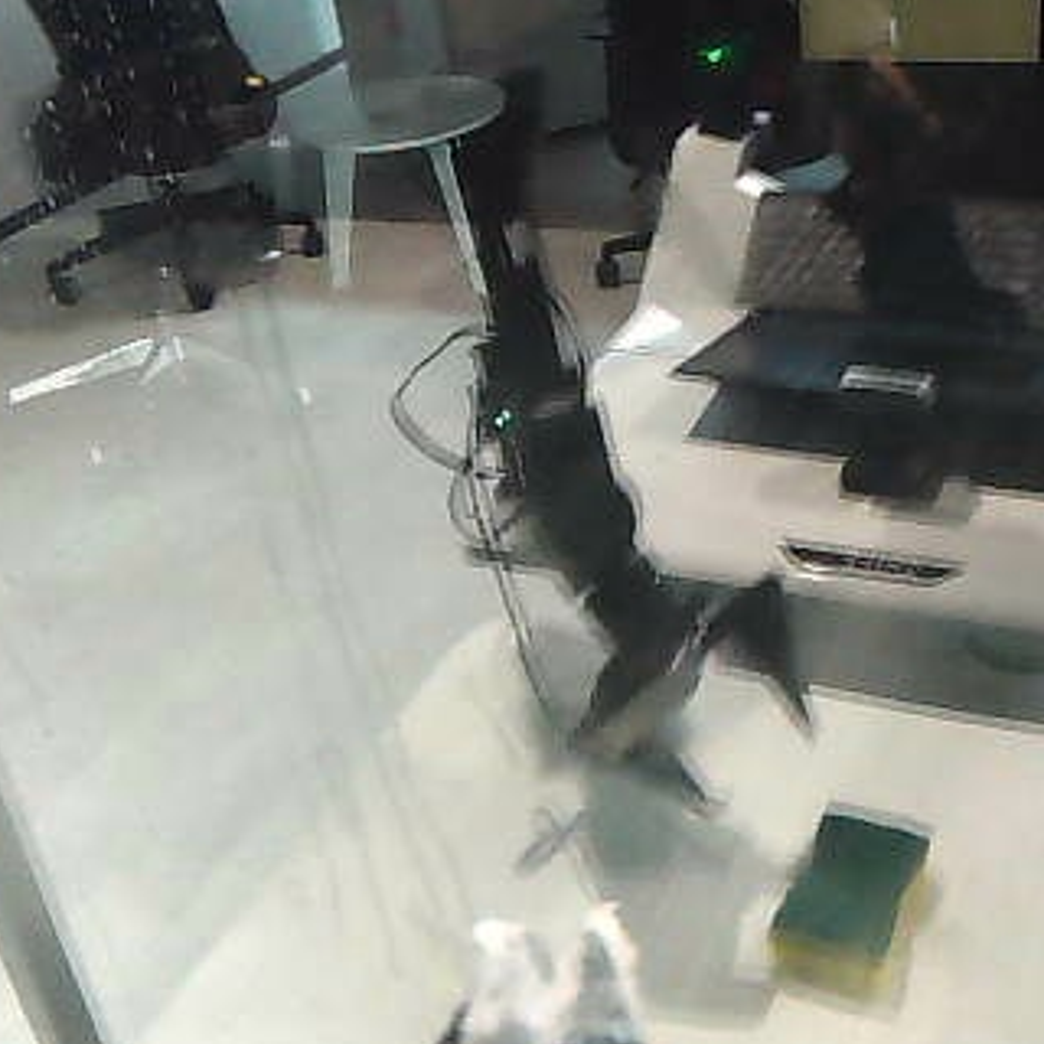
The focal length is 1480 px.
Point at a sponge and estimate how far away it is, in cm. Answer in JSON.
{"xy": [853, 892], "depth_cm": 90.3}
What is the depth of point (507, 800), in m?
1.023
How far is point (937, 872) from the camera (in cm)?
93.1
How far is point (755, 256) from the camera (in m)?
1.598
